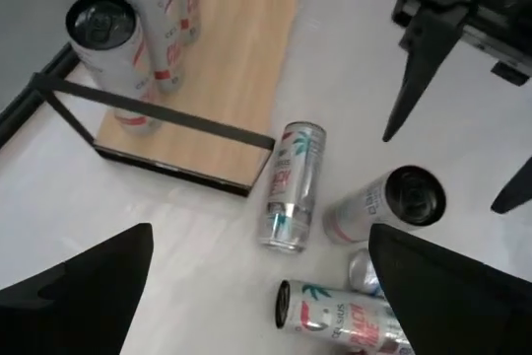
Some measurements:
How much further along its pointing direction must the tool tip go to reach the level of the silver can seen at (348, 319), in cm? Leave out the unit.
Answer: 16.7
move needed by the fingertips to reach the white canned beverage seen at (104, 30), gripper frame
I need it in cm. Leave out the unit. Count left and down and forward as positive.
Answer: 10.8, -8.1, 17.4
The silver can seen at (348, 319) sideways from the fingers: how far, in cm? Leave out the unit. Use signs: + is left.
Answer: -11.4
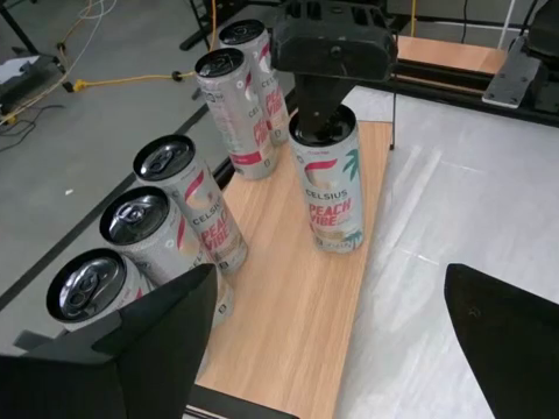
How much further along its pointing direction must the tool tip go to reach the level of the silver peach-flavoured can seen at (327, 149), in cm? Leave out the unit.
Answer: 19.3
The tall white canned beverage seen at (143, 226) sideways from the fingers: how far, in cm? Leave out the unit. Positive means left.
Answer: 11.8
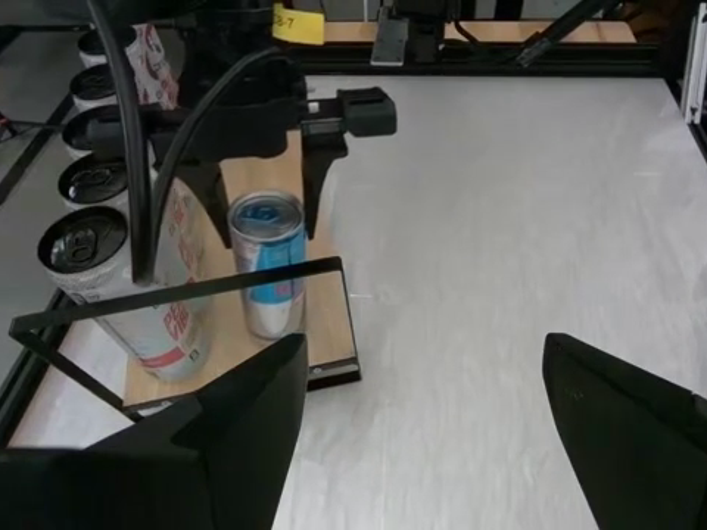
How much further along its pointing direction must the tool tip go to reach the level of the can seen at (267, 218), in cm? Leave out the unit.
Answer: 22.2
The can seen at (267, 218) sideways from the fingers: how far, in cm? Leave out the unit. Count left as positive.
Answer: 8.7
